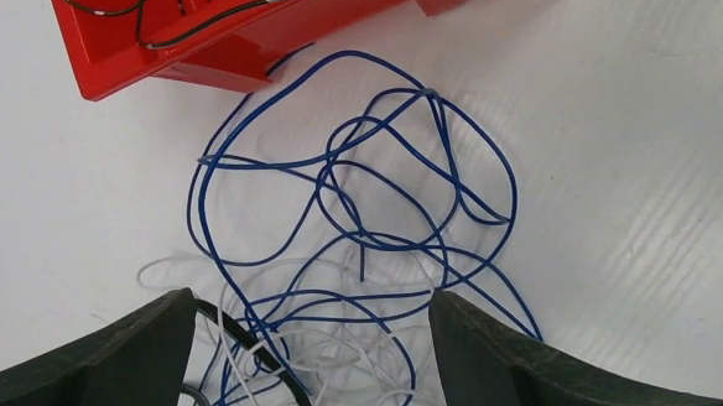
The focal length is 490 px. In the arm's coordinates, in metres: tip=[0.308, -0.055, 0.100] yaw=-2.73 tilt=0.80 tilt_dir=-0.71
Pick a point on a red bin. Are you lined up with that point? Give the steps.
Red bin: at (229, 56)
Spot straight below the gripper: (391, 250)
Error right in the picture ≈ -0.055 m
Error up in the picture ≈ 0.083 m
Picture right, in the arm's axes = (cos(yaw), sin(yaw)) = (cos(-2.73), sin(-2.73)) = (-0.916, -0.400)
Picture up, in the arm's axes = (-sin(yaw), cos(yaw)) = (0.400, -0.916)
Move = error right * picture right + error up * picture up = -0.055 * (-0.916, -0.400) + 0.083 * (0.400, -0.916) = (0.084, -0.054) m
New position = tip + move = (0.308, -0.055) + (0.084, -0.054) = (0.392, -0.109) m
Length of the move = sqrt(0.084^2 + (-0.054)^2) = 0.100 m
Lined up (within 0.02 m)? 0.100 >= 0.02, so no
